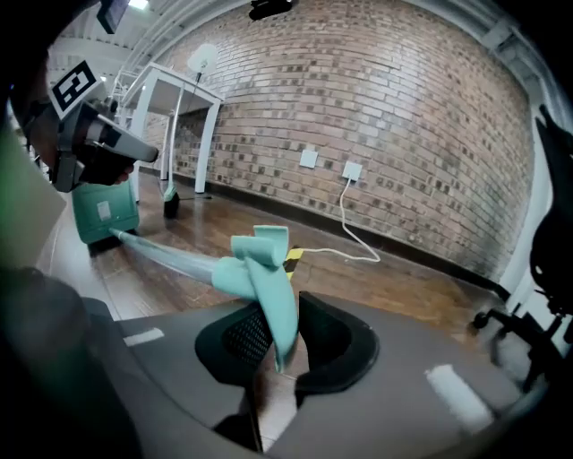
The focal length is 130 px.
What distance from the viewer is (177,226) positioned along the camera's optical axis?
1.446 feet

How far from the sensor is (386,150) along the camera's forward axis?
1.904 feet

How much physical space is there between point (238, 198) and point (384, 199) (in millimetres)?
927

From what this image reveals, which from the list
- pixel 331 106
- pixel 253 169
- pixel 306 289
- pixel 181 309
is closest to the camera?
pixel 181 309

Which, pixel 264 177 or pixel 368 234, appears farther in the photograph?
pixel 264 177

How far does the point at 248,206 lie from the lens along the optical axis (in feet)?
2.947

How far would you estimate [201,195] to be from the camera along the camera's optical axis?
88.3cm

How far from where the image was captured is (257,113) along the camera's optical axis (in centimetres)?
72.4

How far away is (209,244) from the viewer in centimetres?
40.5

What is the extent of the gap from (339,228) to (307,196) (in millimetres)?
264

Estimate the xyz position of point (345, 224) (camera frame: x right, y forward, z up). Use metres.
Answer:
(0.327, 0.750, 0.008)

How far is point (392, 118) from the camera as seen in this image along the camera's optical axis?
514 millimetres

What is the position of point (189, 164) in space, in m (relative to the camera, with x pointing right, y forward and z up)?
(-0.898, 0.999, 0.555)

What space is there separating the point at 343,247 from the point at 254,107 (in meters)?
1.031

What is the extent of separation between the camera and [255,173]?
838mm

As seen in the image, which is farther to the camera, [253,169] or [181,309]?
[253,169]

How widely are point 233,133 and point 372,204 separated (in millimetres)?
1022
